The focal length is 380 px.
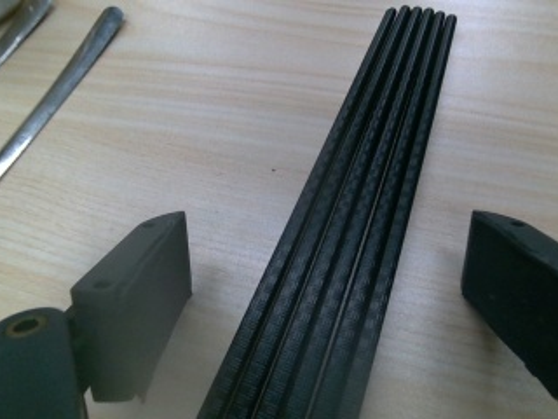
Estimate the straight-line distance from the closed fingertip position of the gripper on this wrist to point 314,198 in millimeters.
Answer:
10

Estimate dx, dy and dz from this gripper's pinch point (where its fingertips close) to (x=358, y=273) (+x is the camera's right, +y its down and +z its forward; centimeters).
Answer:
(0.9, 1.1, -1.0)

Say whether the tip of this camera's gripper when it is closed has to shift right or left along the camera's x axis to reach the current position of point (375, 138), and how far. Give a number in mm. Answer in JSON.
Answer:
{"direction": "right", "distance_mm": 19}

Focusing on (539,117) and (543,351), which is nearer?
(543,351)

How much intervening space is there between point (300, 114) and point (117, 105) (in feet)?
0.223

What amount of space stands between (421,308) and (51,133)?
136 millimetres

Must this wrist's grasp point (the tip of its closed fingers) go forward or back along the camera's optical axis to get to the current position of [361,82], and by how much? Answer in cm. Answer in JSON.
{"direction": "forward", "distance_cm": 2.3}

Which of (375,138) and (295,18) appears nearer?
(375,138)

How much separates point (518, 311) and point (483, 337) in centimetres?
3.0

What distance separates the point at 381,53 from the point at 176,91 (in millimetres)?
79

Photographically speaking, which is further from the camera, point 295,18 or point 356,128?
point 295,18

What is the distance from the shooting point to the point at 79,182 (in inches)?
5.00

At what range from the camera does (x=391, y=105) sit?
12.8 centimetres

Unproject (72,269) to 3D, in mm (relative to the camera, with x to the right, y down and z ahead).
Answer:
(-60, 18, 113)

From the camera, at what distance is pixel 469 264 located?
0.086m

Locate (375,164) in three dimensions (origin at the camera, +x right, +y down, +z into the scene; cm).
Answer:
(3.0, -1.4, 11.6)

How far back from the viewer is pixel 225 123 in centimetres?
13.4

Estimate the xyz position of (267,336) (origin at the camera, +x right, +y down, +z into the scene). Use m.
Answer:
(-0.003, 0.032, 0.096)

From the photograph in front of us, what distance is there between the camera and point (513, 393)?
89 millimetres

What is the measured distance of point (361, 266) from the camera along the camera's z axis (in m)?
0.102

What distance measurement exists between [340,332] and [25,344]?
66 mm

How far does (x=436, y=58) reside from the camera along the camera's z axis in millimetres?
138

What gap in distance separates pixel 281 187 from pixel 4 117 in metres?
0.109

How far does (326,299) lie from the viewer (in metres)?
0.099

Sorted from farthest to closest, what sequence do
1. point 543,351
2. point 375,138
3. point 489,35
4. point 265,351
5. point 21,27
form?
point 21,27
point 489,35
point 375,138
point 265,351
point 543,351

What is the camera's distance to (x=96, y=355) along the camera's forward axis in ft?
0.204

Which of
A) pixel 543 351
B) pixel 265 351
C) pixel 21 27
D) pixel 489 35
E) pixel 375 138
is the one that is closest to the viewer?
pixel 543 351
